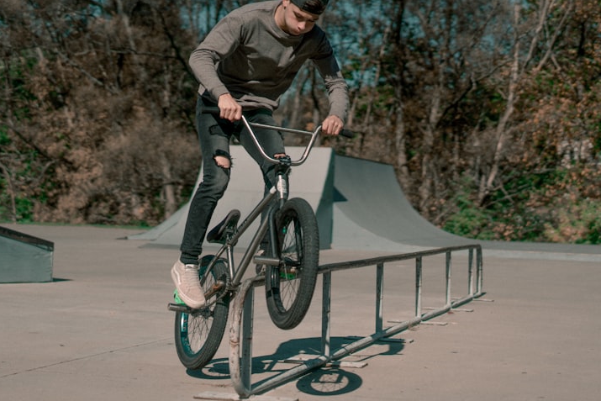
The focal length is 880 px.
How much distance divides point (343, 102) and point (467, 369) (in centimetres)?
168

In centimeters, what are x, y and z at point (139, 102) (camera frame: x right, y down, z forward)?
(-493, -300, 2738)

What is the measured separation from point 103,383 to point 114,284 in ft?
15.9

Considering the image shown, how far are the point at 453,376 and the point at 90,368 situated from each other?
195 centimetres

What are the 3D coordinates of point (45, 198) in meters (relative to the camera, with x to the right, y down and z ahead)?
(-7.63, -0.05, 26.76)

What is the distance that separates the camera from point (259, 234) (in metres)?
4.24

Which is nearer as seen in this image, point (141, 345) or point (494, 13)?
point (141, 345)

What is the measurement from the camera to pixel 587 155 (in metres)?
23.8

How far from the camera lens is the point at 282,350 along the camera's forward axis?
5.51 metres

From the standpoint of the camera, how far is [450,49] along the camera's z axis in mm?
25536

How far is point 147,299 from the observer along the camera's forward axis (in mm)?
7905

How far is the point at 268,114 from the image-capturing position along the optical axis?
14.8ft

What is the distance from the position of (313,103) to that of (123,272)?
19.0 m

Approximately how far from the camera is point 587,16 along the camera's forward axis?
2353 centimetres

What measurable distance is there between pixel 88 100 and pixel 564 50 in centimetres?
1408

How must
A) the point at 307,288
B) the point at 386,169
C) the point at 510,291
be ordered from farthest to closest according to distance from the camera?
1. the point at 386,169
2. the point at 510,291
3. the point at 307,288

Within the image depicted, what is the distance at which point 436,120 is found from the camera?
2612 cm

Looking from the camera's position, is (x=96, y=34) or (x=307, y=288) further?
(x=96, y=34)

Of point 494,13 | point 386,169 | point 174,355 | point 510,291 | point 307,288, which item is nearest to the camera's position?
point 307,288

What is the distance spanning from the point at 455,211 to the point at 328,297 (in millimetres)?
20169

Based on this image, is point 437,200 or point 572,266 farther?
point 437,200

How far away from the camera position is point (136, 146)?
78.4ft

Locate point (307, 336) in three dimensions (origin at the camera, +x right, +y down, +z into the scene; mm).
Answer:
(47, 950, 6159)
